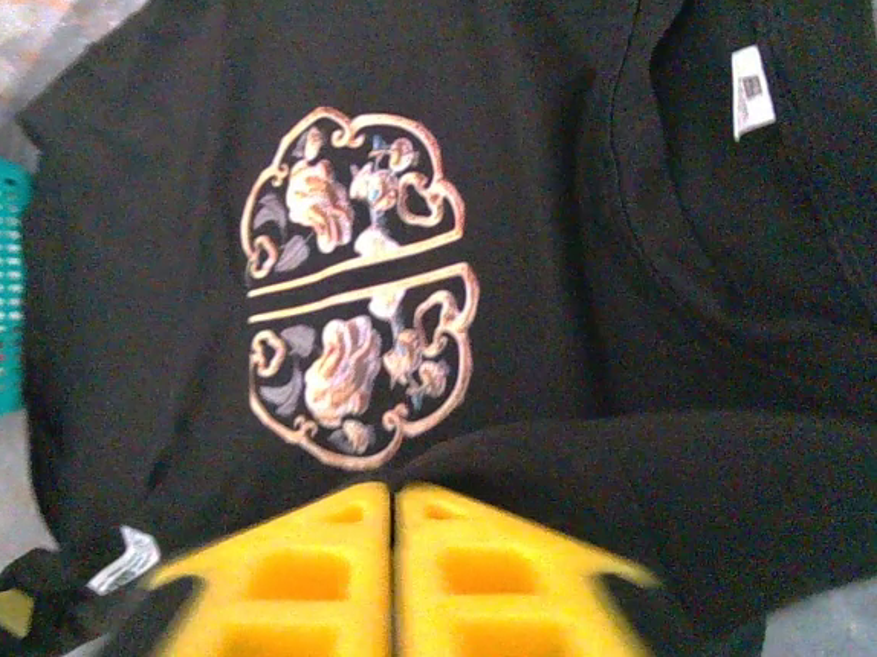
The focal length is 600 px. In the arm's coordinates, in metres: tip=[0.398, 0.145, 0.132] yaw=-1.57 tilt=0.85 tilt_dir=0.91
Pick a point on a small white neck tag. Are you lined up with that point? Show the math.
Small white neck tag: at (752, 89)
Going straight down, the gripper lands at: (648, 411)
Gap right in the image: about 0.029 m
Gap up in the image: about 0.089 m
Image right, in the arm's axes = (cos(yaw), sin(yaw)) = (cos(-1.57), sin(-1.57)) = (0.001, -1.000)
Image up, in the arm's axes = (-sin(yaw), cos(yaw)) = (1.000, 0.001)
Move = gap right * image right + gap up * image up = 0.029 * (0.001, -1.000) + 0.089 * (1.000, 0.001) = (0.089, -0.029) m
Target = tip + move = (0.398, 0.145) + (0.089, -0.029) = (0.487, 0.116) m
Length of the move = sqrt(0.089^2 + (-0.029)^2) = 0.094 m
Lined up (within 0.02 m)? 0.094 >= 0.02, so no
